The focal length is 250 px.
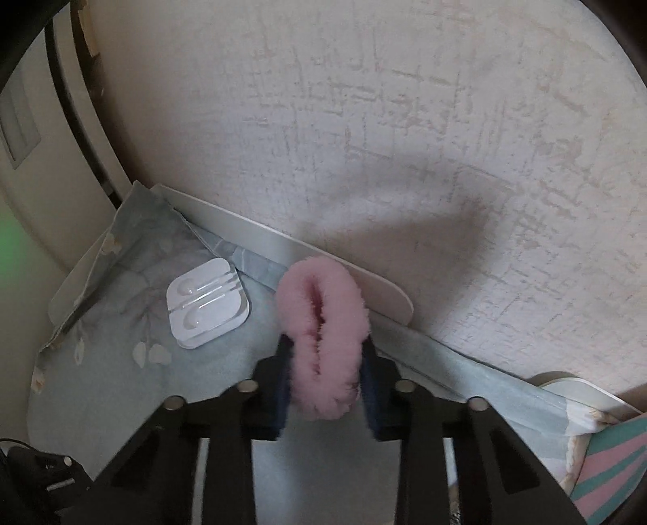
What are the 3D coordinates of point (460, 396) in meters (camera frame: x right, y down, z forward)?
(0.081, 0.074, 0.119)

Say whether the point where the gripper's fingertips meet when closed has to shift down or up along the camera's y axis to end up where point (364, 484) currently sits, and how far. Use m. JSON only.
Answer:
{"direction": "down", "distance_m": 0.076}

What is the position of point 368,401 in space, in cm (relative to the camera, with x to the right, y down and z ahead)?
(1.6, 4.7, 8.1)

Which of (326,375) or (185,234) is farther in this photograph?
(185,234)

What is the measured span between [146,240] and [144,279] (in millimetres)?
55

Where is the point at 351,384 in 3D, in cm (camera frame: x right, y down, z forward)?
(1.1, 4.7, 9.6)

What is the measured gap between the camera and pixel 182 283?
165 millimetres

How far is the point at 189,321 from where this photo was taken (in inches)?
5.92

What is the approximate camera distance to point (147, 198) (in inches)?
8.07

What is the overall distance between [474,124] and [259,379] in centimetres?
10.8

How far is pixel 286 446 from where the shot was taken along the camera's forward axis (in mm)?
112

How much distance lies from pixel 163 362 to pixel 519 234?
21.1cm

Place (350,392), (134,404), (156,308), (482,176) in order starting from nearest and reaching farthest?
(482,176)
(350,392)
(134,404)
(156,308)

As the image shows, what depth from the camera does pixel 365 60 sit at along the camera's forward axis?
0.051 m

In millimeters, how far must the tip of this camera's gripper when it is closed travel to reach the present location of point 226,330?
69

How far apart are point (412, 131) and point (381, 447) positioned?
0.469ft

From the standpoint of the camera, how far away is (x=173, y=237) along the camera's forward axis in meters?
0.212

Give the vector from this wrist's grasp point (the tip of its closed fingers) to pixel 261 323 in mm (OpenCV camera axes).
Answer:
(-42, -3, 27)

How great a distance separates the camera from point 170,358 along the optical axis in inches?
5.69

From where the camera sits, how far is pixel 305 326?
0.111 metres

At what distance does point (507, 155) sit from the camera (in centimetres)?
4.8

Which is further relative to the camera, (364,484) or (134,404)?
(134,404)

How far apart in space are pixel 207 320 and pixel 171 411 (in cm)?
9.3

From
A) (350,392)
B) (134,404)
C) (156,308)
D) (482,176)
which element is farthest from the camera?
(156,308)

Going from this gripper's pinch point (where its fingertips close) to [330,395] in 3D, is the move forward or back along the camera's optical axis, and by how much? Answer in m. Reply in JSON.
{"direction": "back", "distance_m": 0.036}

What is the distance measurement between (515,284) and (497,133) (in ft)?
0.189

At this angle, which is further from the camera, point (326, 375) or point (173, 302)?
point (173, 302)
